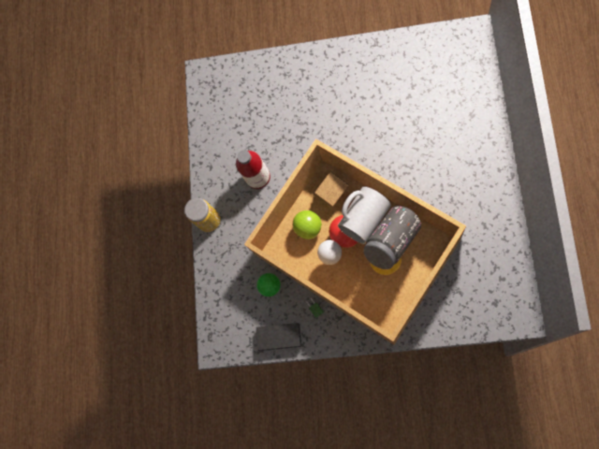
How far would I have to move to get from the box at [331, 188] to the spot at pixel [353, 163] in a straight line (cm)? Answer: 9 centimetres
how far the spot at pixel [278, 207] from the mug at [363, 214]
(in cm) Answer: 21 centimetres
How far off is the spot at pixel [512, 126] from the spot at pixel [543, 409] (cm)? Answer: 97 centimetres
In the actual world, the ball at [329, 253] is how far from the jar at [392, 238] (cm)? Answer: 16 centimetres
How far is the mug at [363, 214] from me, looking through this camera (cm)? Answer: 148 centimetres
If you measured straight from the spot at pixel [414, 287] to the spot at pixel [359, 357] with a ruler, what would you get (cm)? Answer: 69 centimetres
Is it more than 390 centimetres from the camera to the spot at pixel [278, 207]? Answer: no
